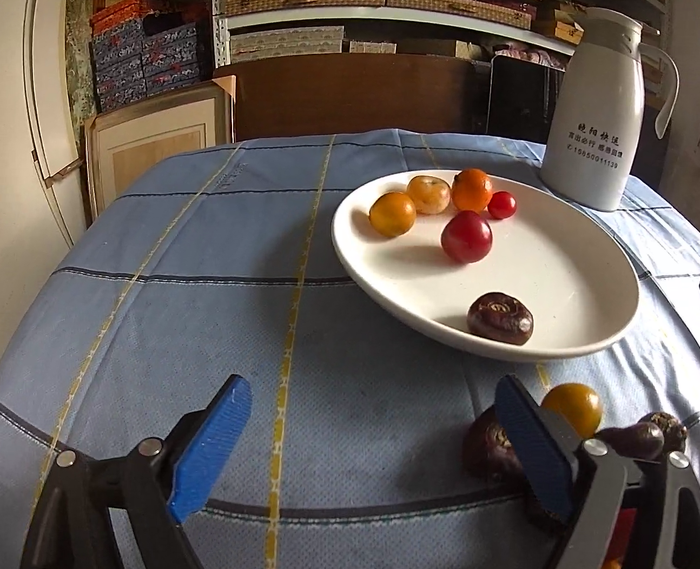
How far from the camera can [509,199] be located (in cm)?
29.7

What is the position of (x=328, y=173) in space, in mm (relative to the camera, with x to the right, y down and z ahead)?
(-29, -144, 416)

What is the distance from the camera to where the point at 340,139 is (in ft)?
1.70

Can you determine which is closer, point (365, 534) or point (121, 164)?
point (365, 534)

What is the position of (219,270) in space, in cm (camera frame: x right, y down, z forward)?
(-10.9, -1.2, 26.2)

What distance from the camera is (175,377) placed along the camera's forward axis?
0.18 m

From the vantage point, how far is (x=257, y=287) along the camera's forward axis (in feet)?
0.81

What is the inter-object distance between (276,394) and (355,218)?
155 millimetres

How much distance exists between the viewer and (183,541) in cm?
4.3

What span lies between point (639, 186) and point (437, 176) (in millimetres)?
464

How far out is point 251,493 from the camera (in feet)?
0.43

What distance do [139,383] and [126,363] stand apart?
2.3 centimetres

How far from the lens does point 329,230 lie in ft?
1.00

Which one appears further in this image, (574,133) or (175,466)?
(574,133)

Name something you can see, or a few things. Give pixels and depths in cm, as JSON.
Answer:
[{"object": "white plate", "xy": [588, 280], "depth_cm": 23.3}]

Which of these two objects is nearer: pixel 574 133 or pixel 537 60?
pixel 574 133

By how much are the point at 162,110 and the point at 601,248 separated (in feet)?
4.09

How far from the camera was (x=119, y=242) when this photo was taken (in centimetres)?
29.8
